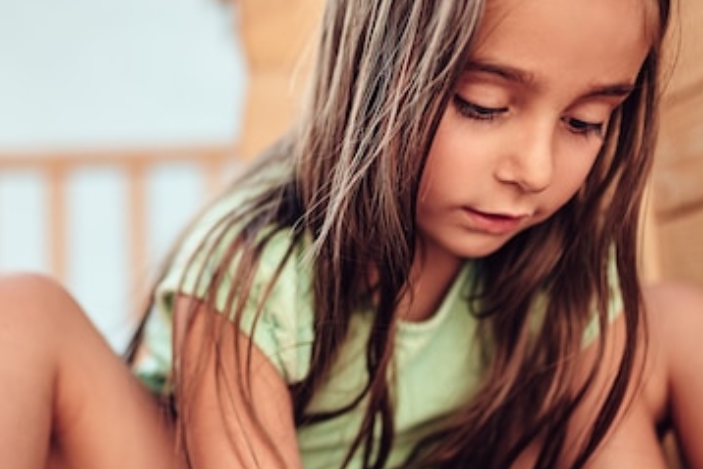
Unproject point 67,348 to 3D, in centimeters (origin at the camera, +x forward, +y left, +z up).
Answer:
(73, 19, -8)

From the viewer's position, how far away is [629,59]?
0.74 m

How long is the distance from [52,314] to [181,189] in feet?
7.95

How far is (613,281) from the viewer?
2.97 feet

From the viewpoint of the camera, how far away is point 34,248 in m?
3.16

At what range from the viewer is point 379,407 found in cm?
86

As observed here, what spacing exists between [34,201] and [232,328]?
2.60 metres

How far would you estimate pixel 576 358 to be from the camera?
2.90ft

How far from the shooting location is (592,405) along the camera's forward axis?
2.87 ft

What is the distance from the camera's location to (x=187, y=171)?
3.09 meters

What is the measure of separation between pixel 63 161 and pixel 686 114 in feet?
7.20

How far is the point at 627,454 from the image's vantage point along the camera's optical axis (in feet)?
2.82

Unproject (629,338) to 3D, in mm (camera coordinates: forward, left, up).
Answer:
(856, -212, -80)

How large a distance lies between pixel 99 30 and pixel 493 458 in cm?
290

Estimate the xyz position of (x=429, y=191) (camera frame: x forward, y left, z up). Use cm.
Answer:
(76, -5, 3)

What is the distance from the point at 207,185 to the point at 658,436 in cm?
224

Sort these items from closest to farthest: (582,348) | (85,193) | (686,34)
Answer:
(582,348) → (686,34) → (85,193)

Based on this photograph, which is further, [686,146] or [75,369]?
[686,146]

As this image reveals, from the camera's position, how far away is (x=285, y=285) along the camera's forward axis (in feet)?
2.59

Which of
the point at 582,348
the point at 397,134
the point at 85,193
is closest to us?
the point at 397,134

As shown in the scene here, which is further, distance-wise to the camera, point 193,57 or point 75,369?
point 193,57

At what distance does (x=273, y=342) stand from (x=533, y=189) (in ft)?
0.68
